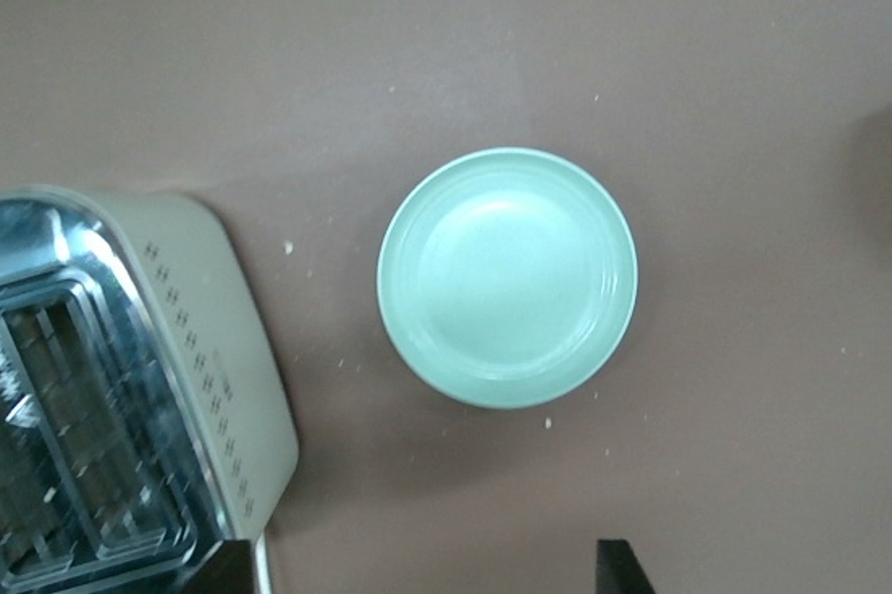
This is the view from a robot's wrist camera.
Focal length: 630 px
For the tool to point directly at the mint-green plate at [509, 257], does it move up or down in the camera picture?
A) down B) up
Answer: B
Work out how far the mint-green plate is from the camera's viewpoint.
A) 491 millimetres B) 1014 millimetres
Answer: A
Which way must you shift to be aligned with the mint-green plate: left or right?
A) right B) left
Answer: A
